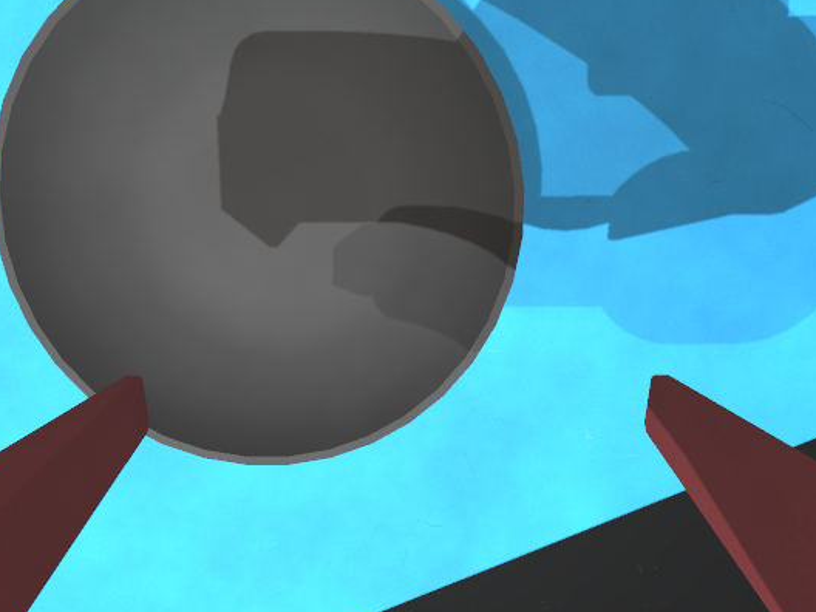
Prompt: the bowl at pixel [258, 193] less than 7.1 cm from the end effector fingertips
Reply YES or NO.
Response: NO

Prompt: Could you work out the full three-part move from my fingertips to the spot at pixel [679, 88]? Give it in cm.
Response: Right: 10.3 cm, up: 6.5 cm and forward: 11.7 cm

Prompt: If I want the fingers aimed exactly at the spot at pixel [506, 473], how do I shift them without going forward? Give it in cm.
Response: Right: 4.7 cm and down: 8.3 cm

